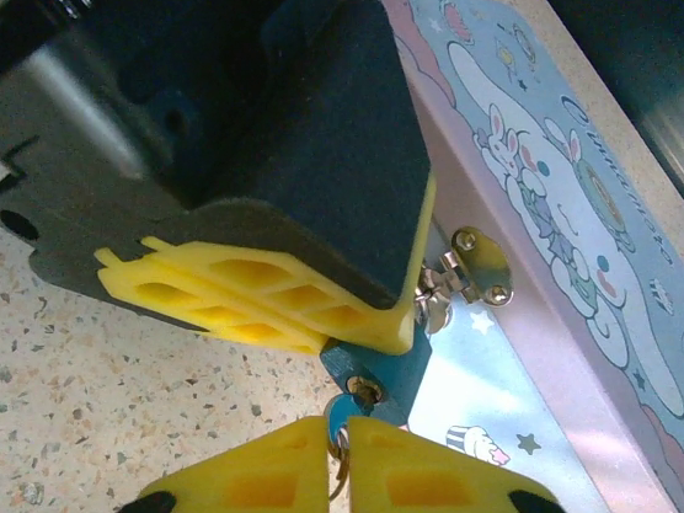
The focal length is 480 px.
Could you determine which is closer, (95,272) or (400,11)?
(95,272)

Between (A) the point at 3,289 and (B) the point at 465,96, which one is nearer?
(A) the point at 3,289

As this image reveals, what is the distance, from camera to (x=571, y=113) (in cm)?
19.9

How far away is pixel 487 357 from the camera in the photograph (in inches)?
5.28

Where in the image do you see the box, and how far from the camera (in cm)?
[551,208], 14.7 cm

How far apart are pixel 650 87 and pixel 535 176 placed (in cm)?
45.9

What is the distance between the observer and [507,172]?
0.138 meters

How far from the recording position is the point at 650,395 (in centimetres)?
13.7

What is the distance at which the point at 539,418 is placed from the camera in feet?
0.435

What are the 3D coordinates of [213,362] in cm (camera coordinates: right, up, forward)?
(-4.1, -3.4, 15.1)

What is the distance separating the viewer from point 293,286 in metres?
0.074

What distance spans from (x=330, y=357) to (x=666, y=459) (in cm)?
9.7

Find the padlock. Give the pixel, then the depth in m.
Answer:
(351, 365), 0.103 m

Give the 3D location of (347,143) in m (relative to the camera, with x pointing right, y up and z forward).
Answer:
(0.001, 0.016, 0.068)

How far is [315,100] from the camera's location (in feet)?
0.211

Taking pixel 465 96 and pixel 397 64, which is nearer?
pixel 397 64

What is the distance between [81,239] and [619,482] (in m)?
0.139

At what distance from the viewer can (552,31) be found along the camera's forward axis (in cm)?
48.0

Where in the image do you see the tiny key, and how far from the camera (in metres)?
(336, 429), 0.088 metres

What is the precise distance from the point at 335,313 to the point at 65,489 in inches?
3.47
